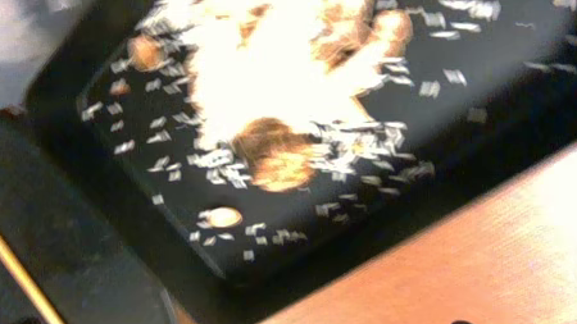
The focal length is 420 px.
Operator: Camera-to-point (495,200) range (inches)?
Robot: ~9.1 inches
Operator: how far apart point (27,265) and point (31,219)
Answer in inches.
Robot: ~1.8 inches
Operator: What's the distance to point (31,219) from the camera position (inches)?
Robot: ~11.6 inches
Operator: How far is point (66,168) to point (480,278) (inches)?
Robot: ~10.0 inches
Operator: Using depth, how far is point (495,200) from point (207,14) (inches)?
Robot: ~7.2 inches
